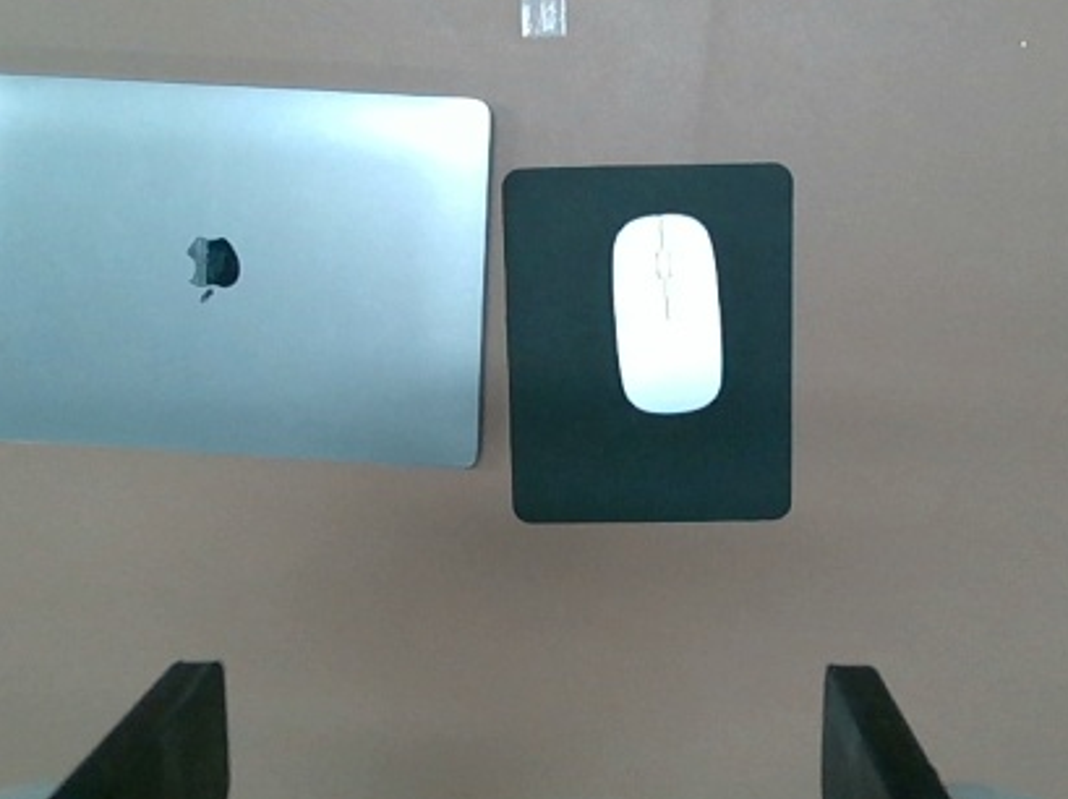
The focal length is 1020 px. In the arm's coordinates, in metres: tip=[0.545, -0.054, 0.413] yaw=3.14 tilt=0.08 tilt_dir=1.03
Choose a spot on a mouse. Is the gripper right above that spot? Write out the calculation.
Mouse: at (667, 306)
Where the gripper would land: (602, 300)
Gap right in the image ~ 0.037 m
Gap up in the image ~ -0.003 m
Image right, in the arm's axes = (cos(yaw), sin(yaw)) = (cos(3.14), sin(3.14)) = (-1.000, 0.002)
Image up, in the arm's axes = (-sin(yaw), cos(yaw)) = (-0.002, -1.000)
Move = gap right * image right + gap up * image up = 0.037 * (-1.000, 0.002) + (-0.003) * (-0.002, -1.000) = (-0.037, 0.003) m
Target = tip + move = (0.545, -0.054) + (-0.037, 0.003) = (0.508, -0.051) m
Length of the move = sqrt((-0.037)**2 + 0.003**2) = 0.037 m
Lined up (within 0.02 m)? 0.037 >= 0.02, so no
